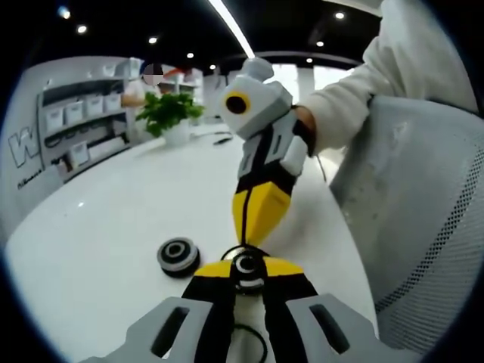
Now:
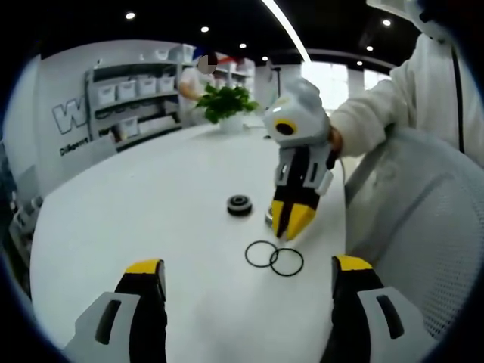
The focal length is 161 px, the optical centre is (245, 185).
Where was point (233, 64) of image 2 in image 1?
[180, 75]
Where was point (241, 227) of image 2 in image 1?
hidden
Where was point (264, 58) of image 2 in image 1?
[212, 67]
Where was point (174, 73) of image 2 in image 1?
[121, 90]
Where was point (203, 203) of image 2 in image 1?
[130, 255]
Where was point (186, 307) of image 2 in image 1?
out of view
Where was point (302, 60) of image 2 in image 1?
hidden
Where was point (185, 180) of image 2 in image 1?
[114, 216]
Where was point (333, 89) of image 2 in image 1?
hidden
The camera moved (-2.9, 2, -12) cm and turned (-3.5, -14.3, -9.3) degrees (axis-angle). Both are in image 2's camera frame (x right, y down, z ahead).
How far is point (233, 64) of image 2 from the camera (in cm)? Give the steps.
Same point in image 1: (180, 75)
Lens distortion: too large to triangulate
Estimated depth ≈ 297.4 cm
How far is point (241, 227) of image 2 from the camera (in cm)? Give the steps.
Same point in image 1: hidden, so can't triangulate
Estimated depth ≈ 24.3 cm
